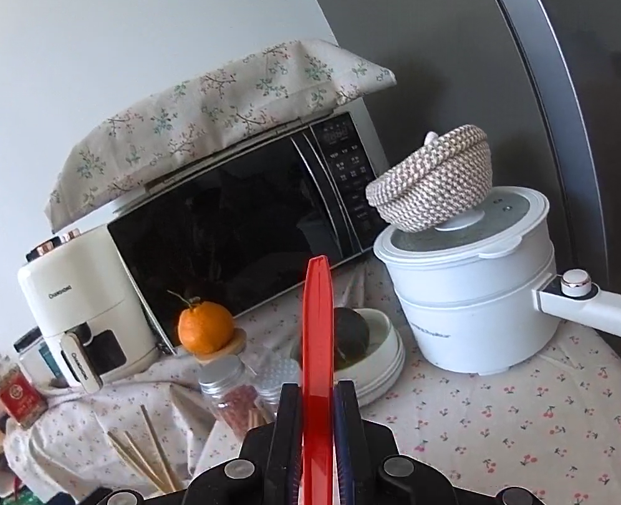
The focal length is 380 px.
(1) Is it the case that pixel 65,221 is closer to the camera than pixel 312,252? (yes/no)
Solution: yes
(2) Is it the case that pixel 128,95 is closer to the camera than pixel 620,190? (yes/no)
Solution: no
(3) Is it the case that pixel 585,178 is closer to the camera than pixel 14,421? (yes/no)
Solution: yes
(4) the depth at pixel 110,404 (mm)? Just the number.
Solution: 608
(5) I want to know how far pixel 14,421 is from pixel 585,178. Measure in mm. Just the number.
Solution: 1151
